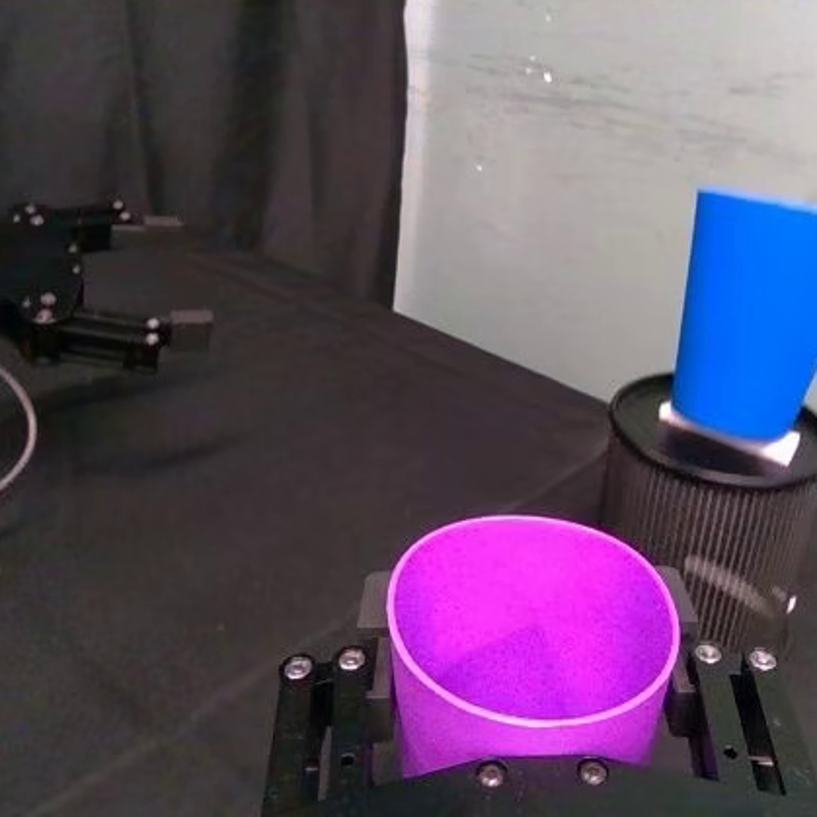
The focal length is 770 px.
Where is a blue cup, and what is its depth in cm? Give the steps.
Position in the image: (775, 270)
Opposite edges: (743, 439), (790, 204)
Size in pixels = sqrt((790 - 743)**2 + (439 - 204)**2) = 240 px
True size ~ 8.3 cm
Depth = focal length * true size / size in pixels = 770 * 8.3 / 240 = 26.6 cm
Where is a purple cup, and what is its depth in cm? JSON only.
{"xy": [533, 626], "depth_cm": 16.7}
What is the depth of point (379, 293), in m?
1.00
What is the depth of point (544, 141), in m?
0.86
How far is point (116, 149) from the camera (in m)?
0.78
